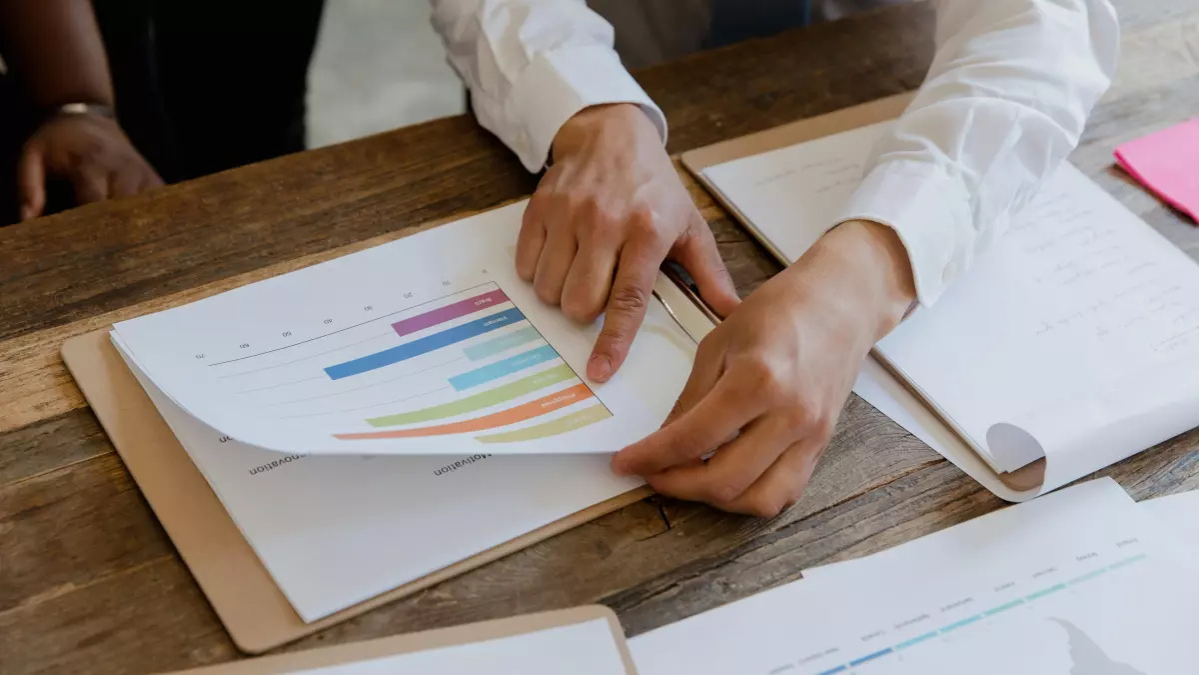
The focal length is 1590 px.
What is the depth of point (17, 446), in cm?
74.2
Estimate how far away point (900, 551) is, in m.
0.74
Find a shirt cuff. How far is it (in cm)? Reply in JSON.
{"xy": [569, 97], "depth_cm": 91.1}
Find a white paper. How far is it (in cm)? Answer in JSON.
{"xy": [403, 366], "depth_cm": 77.6}
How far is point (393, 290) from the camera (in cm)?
82.3
